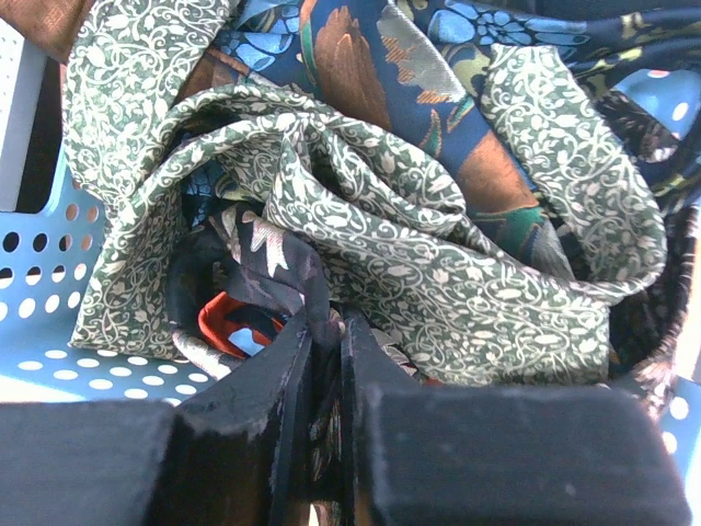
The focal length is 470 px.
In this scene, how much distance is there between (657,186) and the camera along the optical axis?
0.195 m

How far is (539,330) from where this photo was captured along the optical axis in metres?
0.154

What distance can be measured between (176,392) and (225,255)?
0.060 m

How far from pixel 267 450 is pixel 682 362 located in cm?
19.2

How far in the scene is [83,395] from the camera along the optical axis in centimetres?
17.7

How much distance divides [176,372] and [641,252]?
0.191 m

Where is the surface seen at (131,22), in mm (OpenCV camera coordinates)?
(-78, -86, 166)

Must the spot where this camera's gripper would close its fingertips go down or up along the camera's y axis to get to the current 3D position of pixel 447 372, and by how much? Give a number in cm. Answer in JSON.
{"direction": "down", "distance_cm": 2.3}

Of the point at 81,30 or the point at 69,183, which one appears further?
the point at 69,183

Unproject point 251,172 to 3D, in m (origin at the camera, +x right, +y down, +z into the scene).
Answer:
(-0.037, -0.034, 0.175)

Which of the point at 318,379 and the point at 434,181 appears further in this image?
the point at 434,181

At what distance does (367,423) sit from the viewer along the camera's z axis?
3.6 centimetres

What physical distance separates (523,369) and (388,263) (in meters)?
0.061

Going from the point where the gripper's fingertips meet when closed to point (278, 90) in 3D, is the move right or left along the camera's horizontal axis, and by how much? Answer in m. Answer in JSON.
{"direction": "left", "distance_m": 0.018}

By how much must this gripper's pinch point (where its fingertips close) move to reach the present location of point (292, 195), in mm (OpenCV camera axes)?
(-12, -39, 0)

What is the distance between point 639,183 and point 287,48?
14.0 cm

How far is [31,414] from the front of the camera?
0.033 metres

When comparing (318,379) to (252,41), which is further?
(252,41)

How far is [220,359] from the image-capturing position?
0.617 ft

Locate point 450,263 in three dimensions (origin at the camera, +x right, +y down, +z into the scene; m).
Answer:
(0.031, 0.000, 0.148)

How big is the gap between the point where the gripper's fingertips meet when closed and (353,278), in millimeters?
19

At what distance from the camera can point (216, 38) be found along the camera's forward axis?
0.187 meters

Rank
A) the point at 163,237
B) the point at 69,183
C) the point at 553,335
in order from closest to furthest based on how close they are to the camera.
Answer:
1. the point at 553,335
2. the point at 163,237
3. the point at 69,183

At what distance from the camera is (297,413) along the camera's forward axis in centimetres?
9.0

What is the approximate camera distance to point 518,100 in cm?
17.9

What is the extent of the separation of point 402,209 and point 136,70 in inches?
4.22

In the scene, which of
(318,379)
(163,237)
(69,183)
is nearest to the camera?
(318,379)
